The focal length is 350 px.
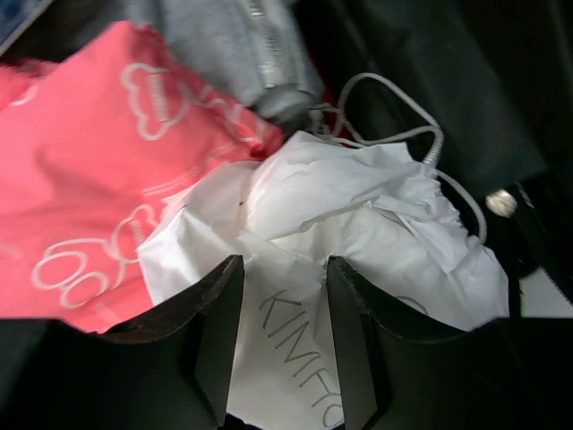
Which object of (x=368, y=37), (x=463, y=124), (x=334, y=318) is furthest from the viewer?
(x=368, y=37)

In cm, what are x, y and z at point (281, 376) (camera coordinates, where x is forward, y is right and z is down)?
(13.8, -0.1, 6.4)

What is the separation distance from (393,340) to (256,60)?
14.4 cm

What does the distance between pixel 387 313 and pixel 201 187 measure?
9.6 cm

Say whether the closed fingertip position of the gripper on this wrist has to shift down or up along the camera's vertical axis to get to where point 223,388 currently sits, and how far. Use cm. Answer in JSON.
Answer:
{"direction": "down", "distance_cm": 3.4}

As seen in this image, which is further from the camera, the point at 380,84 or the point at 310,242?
the point at 380,84

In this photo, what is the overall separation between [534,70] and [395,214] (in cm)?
9.7

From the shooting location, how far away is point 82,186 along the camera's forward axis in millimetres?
164

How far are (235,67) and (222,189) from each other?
6.2 cm

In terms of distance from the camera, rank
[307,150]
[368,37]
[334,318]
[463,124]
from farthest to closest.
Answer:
[368,37], [463,124], [307,150], [334,318]

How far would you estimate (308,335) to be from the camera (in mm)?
138

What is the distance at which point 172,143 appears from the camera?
0.16 m

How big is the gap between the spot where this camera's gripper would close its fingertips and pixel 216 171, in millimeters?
51

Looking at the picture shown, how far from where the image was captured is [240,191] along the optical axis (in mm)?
154

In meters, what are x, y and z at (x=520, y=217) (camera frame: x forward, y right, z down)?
(0.164, 0.112, 0.002)

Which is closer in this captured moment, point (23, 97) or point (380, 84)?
point (23, 97)

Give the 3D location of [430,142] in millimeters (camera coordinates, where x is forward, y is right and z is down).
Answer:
(184, 77, -37)

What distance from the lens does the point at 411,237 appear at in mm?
135

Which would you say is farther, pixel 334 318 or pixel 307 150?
pixel 307 150

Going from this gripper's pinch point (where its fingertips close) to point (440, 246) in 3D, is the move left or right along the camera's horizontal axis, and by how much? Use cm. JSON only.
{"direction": "right", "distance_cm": 6.0}

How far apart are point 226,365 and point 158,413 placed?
0.177 ft

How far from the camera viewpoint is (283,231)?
135mm

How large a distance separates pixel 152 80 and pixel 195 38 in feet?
0.14

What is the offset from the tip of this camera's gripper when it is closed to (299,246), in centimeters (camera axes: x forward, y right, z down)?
(-1.4, 0.6, -0.8)

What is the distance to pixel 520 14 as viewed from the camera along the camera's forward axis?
0.16 meters

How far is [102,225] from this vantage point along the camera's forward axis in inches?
6.91

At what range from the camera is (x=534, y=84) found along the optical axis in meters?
0.16
